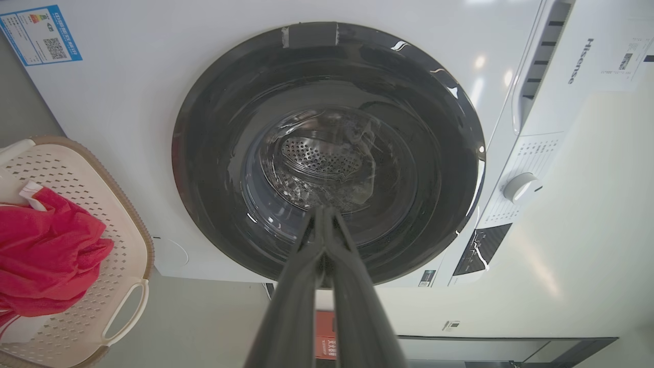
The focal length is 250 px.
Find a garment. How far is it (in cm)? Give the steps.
Location: (53, 247)
Edge pixels: (56, 193), (56, 313)
Apparent size = 313 - 193 = 120 px
Actual size ~ 17.9 cm
Distance = focal length * actual size / apparent size = 250 * 17.9 / 120 = 37.3 cm
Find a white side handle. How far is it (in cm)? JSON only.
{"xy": [108, 341], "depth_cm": 36.4}
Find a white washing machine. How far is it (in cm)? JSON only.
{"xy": [257, 110], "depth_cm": 36.0}
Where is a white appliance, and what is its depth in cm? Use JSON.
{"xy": [530, 54], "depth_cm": 29.6}
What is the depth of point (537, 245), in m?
0.65
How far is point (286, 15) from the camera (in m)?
0.29
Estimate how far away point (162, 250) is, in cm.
61.6
